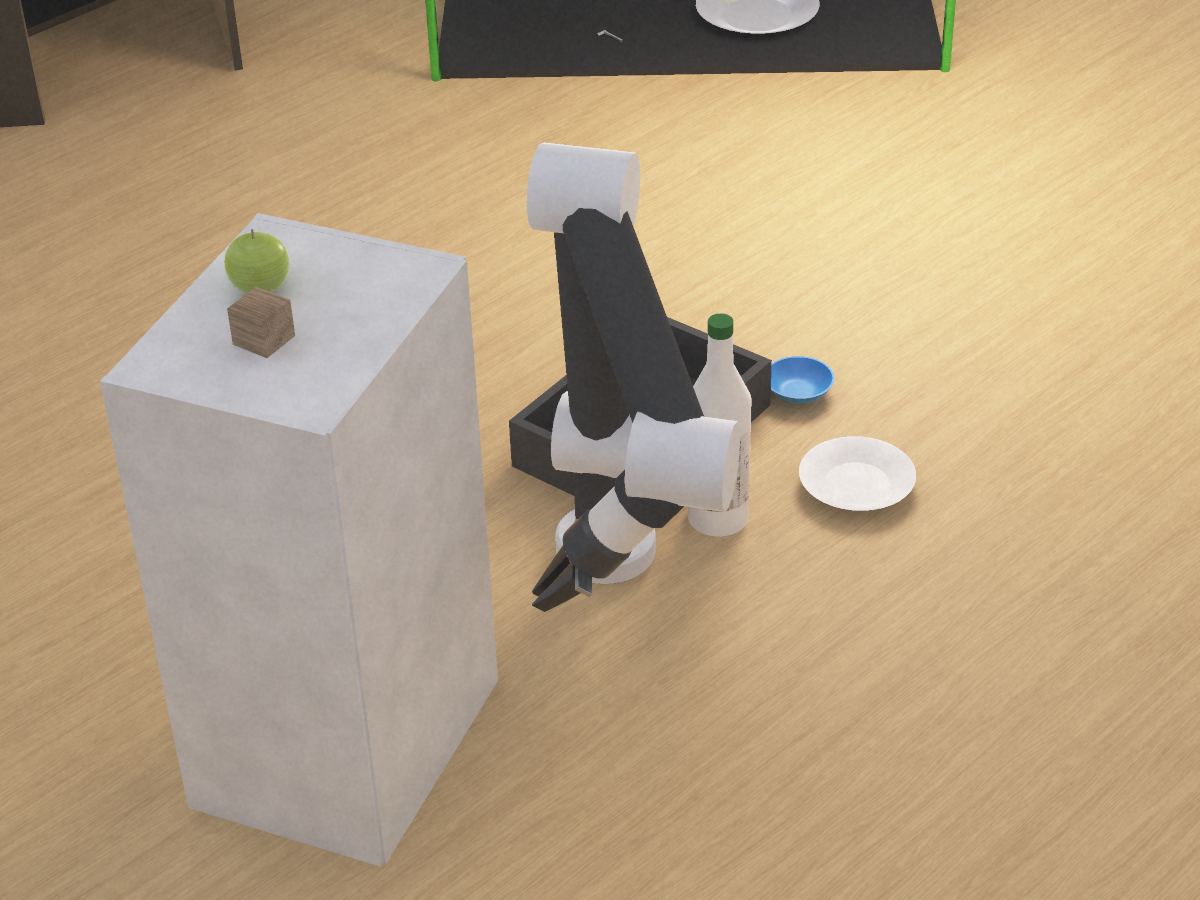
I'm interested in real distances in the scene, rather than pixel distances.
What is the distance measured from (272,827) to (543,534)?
0.559m

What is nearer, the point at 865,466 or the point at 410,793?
the point at 410,793

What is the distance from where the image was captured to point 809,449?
289.5cm

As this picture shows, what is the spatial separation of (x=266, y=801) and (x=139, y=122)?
5.105ft

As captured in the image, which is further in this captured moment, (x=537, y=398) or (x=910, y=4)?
(x=910, y=4)

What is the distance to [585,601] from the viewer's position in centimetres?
268.0

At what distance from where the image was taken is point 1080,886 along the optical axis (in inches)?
91.46

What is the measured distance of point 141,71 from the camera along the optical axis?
371.4 centimetres

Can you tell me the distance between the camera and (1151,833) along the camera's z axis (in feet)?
7.797

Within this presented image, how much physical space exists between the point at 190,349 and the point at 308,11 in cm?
188.2

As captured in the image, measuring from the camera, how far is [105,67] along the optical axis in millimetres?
3728

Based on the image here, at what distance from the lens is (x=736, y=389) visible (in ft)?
8.687

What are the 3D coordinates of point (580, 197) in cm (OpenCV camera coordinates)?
(-2.0, -26.3, 232.3)

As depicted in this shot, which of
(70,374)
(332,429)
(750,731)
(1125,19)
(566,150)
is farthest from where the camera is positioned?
(1125,19)

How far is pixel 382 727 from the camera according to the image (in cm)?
227.5

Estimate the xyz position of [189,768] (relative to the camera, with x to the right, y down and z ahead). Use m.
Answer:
(-0.440, 0.341, 2.392)

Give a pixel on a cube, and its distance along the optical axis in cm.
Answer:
(261,322), 206.7 cm

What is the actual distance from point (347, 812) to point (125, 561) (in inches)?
23.07

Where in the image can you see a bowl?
[800,379]
